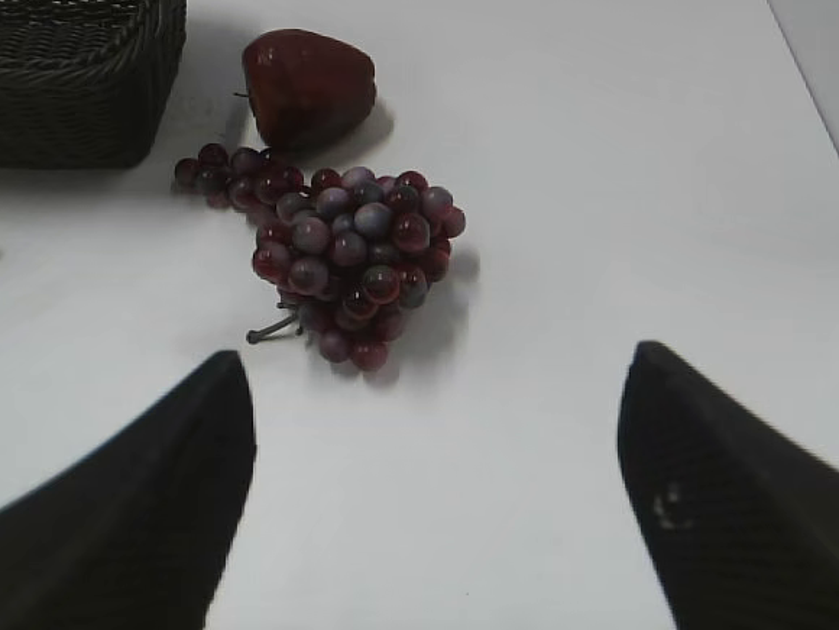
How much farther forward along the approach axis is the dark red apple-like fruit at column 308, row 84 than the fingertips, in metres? It's 0.340 m.
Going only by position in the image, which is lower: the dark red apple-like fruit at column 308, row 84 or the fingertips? The fingertips are lower in the image.
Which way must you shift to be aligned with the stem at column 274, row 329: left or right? Confirmed: left.
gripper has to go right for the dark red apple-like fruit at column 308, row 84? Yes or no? No
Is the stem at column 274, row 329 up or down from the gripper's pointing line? It's down in the gripper's frame.
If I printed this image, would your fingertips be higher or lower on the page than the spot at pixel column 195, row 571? The fingertips are higher in the image.
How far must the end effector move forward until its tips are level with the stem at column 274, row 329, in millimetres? About 238 mm, forward only.
